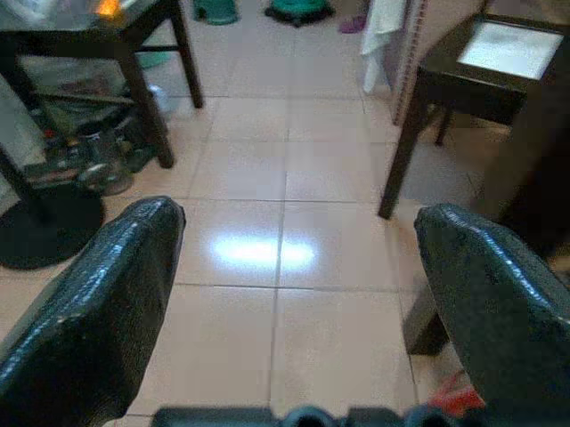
Judging by depth only, is point (x=193, y=199) nearer to the viewer than point (x=470, y=243)?
No
camera to point (x=164, y=262) longer than camera to point (x=371, y=36)?
No
camera to point (x=143, y=217) distance pls
(Unit: centimetres)
8.0cm
Depth reading at point (x=251, y=293) in centimetres?
84.1cm
Can you tell how far point (x=316, y=412) is from the camera in centimetres?
5.5cm
